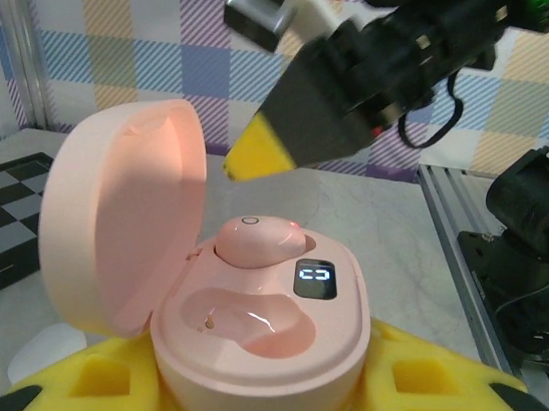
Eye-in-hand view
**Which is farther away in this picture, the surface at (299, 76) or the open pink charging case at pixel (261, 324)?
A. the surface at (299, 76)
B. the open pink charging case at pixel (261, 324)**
A.

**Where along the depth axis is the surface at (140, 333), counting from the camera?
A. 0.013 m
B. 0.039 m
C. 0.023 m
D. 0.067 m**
D.

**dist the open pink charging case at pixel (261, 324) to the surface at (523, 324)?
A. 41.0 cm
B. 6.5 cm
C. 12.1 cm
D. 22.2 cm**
A.

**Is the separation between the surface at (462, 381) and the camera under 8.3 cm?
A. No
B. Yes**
B.

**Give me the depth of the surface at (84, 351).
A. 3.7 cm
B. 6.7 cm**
B.

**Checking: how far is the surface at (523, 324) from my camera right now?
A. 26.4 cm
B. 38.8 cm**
B.

